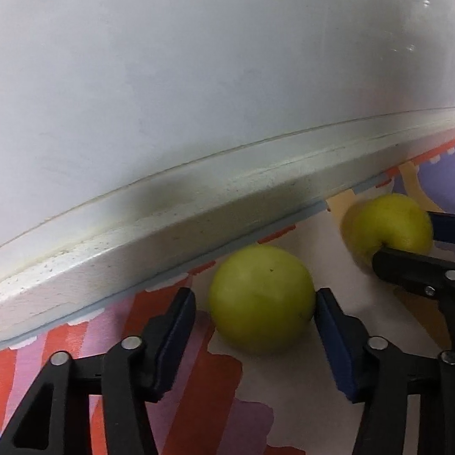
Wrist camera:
How wide is the round green fruit at (x=262, y=295) where the fingers would close on it? Report lengths in centimetres.
I'd estimate 4.4 centimetres.
So how far away from us is the round green fruit at (x=262, y=295) in this picture? Report lengths in centimetres.
About 9.5 centimetres from the camera.
